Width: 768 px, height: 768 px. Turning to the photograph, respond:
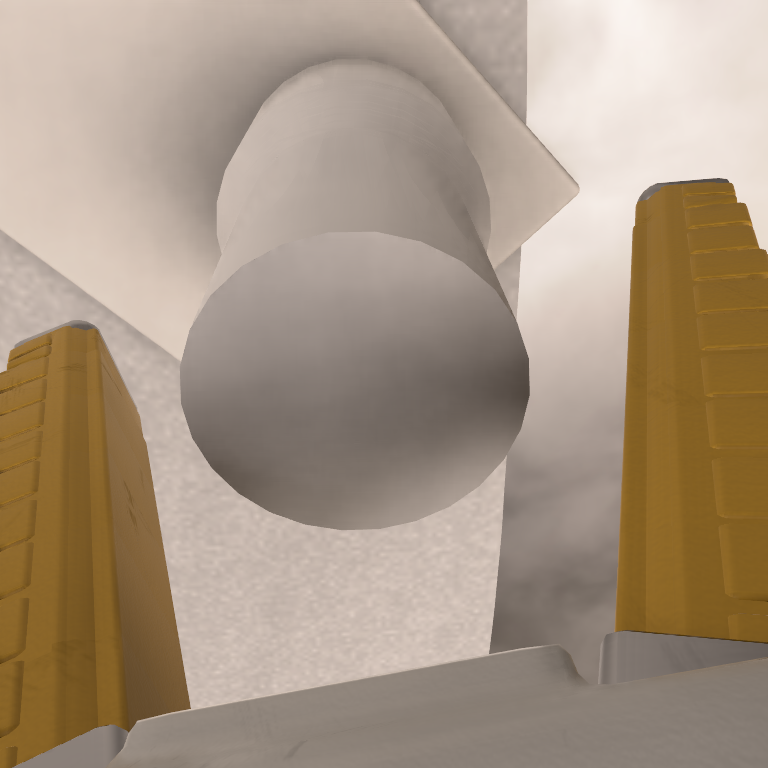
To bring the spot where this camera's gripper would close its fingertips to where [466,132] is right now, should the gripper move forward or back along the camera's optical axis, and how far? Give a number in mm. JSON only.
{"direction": "forward", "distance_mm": 54}

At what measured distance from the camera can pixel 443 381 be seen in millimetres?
110

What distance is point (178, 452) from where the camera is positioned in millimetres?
285

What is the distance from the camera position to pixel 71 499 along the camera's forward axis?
10.2 cm

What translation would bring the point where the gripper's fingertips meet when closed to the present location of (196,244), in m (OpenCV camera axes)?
(-0.058, -0.028, 0.069)

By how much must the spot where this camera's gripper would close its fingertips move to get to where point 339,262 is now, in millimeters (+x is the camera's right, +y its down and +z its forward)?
(-3, 0, -65)

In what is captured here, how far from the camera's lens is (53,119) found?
0.215m

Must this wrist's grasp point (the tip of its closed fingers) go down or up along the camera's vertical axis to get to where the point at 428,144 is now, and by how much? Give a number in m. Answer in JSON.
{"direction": "up", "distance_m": 0.038}

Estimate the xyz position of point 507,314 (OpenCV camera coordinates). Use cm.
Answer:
(1.9, -1.0, 10.9)

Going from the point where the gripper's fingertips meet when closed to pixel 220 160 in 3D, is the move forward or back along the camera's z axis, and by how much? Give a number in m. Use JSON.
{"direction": "forward", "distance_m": 0.056}

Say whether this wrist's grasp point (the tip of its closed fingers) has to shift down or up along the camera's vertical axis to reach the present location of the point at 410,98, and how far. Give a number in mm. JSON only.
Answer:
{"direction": "up", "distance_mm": 50}

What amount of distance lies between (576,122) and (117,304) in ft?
0.532

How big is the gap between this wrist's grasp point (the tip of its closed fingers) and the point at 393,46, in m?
0.090

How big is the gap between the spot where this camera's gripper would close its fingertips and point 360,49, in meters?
0.089

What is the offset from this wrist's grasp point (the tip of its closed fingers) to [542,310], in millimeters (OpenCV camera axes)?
(60, -9, 94)

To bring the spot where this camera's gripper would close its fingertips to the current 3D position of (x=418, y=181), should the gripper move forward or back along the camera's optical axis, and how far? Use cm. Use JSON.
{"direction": "back", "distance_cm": 3.3}

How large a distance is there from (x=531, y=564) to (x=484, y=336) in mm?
239

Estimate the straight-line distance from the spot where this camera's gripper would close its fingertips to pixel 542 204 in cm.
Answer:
9.5

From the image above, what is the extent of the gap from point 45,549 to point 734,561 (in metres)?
0.080

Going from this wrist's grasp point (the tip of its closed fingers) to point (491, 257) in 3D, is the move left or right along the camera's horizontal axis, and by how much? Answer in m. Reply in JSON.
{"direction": "right", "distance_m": 0.039}
